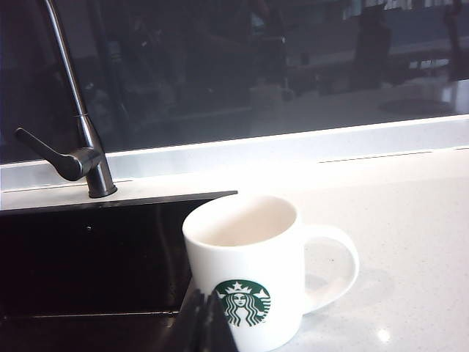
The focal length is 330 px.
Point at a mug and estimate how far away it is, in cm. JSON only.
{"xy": [233, 226], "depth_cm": 27.6}
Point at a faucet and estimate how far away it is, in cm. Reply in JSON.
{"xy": [86, 161], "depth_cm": 53.7}
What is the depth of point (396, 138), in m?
0.583
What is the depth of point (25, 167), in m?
0.656
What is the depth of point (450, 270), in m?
0.296
